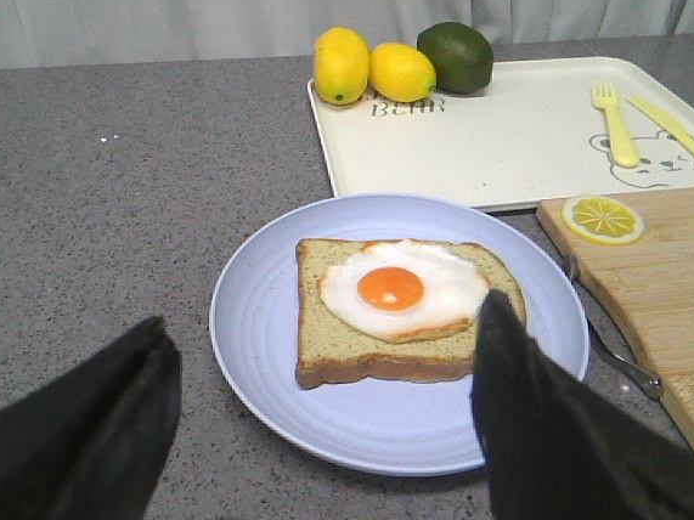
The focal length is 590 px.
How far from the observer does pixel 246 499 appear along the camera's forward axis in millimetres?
305

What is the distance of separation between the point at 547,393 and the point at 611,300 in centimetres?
33.8

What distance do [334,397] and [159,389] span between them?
254mm

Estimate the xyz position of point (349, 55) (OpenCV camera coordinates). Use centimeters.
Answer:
(0.2, -20.5, 58.8)

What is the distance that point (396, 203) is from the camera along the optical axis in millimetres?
450

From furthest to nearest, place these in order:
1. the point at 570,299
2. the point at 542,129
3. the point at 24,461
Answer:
1. the point at 542,129
2. the point at 570,299
3. the point at 24,461

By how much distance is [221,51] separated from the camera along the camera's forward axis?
710mm

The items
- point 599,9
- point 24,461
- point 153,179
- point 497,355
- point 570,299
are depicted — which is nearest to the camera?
point 24,461

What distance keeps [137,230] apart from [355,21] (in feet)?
1.32

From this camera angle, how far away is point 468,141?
571 mm

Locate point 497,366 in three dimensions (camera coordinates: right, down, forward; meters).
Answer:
(0.026, 0.018, 0.105)

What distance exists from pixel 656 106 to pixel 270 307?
1.574ft

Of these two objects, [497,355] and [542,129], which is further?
[542,129]

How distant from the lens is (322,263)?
39.9cm

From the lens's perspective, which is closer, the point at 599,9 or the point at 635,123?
the point at 635,123

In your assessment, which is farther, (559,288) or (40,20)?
(40,20)

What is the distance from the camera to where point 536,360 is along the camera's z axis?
9.4 centimetres

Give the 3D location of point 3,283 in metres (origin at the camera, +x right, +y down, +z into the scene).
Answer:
(-0.240, 0.016, 0.418)

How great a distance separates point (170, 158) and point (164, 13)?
0.23 meters

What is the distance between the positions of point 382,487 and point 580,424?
250 mm

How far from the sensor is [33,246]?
44.9 cm

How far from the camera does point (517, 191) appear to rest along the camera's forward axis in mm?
508

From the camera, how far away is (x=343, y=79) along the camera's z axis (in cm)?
58.8
